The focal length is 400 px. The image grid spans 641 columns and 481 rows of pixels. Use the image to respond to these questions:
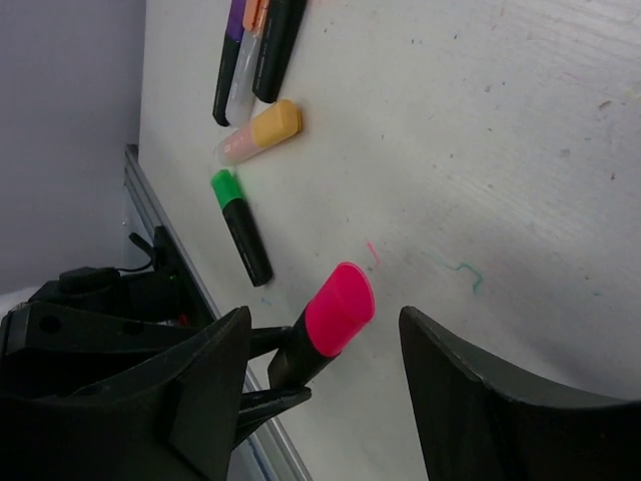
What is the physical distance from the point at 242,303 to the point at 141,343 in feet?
0.62

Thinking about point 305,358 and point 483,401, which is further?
point 305,358

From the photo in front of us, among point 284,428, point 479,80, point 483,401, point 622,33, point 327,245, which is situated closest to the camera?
point 483,401

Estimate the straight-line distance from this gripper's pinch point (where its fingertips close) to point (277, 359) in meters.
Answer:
0.07

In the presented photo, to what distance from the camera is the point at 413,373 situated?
122 mm

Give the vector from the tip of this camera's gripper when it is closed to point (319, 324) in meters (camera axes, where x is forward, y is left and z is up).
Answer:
(0.007, 0.002, -0.013)

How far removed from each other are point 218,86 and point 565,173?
0.899 feet

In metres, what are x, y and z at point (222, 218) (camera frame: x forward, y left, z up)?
(0.381, 0.102, 0.027)

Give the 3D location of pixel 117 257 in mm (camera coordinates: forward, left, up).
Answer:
(750, 404, -20)

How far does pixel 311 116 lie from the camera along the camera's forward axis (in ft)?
0.83

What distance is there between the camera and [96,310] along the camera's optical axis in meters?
0.38

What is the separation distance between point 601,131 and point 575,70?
2.3cm

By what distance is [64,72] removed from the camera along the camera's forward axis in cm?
52.2

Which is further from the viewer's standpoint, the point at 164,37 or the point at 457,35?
the point at 164,37

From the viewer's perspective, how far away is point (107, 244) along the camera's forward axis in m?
0.72

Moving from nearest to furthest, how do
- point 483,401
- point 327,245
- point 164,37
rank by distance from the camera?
point 483,401, point 327,245, point 164,37

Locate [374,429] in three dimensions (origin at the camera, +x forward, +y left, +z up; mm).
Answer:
(242, -28, -113)

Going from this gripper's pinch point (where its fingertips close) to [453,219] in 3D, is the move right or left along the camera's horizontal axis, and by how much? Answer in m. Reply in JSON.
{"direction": "right", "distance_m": 0.058}

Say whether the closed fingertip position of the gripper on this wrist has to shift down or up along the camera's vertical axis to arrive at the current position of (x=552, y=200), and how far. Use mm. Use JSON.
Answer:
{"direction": "up", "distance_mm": 35}

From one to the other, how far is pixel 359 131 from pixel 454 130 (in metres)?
0.06

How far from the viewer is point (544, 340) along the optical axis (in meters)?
0.15

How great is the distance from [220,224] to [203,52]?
16.5 cm

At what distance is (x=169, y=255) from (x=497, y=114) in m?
0.44

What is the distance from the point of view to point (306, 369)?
0.577 ft

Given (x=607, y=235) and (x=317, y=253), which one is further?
(x=317, y=253)

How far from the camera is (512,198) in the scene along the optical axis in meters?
0.16

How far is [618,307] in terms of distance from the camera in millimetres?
133
